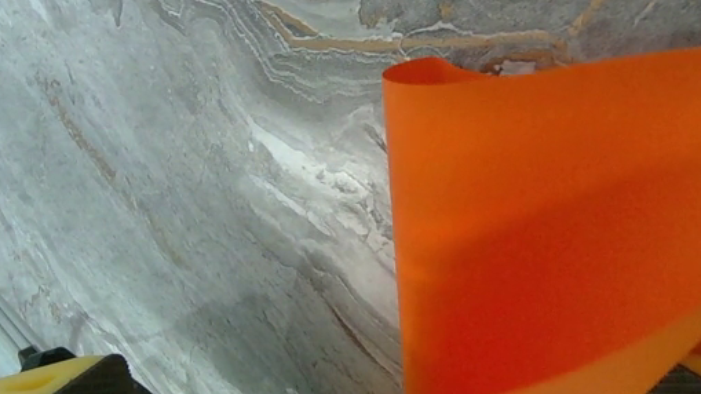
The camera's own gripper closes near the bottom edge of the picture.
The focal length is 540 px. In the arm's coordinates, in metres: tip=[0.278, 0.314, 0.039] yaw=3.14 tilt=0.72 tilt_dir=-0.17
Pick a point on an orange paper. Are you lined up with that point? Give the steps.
Orange paper: pixel (606, 218)
Spot straight below the gripper: (456, 323)
Error right in the image ≈ 0.025 m
Error up in the image ≈ 0.029 m
Image right, in the arm's axes = (cos(yaw), sin(yaw)) = (cos(3.14), sin(3.14)) = (-1.000, 0.002)
Image up, in the arm's axes = (-sin(yaw), cos(yaw)) = (-0.002, -1.000)
Move = error right * image right + error up * image up = 0.025 * (-1.000, 0.002) + 0.029 * (-0.002, -1.000) = (-0.025, -0.029) m
New position = tip + move = (0.278, 0.314) + (-0.025, -0.029) = (0.253, 0.285) m
Distance to move = sqrt((-0.025)^2 + (-0.029)^2) = 0.038 m
Lined up (within 0.02 m)? 0.038 >= 0.02, so no
